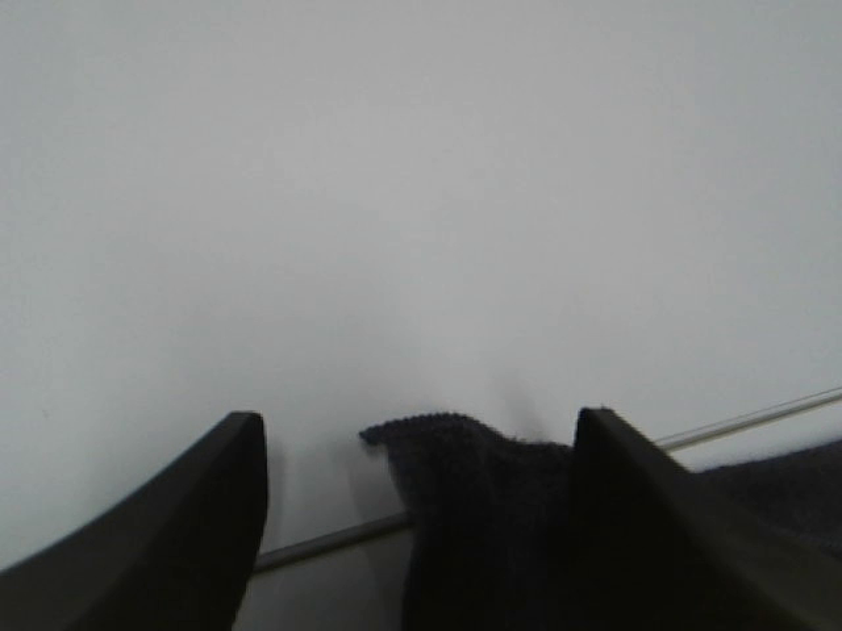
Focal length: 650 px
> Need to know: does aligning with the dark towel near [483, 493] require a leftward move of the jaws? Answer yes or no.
No.
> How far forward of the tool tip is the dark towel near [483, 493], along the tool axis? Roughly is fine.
About 0.02 m.
